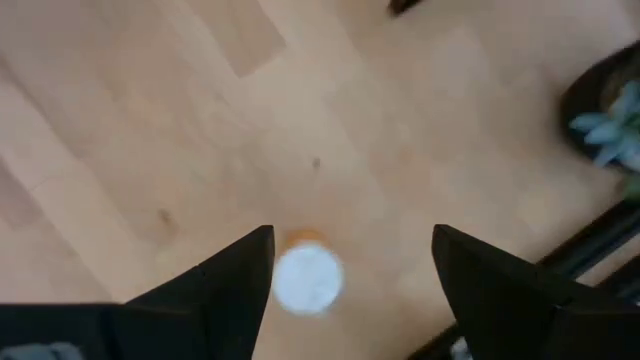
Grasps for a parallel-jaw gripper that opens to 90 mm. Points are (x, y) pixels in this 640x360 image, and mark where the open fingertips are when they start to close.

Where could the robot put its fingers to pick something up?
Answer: [[262, 272], [349, 258]]

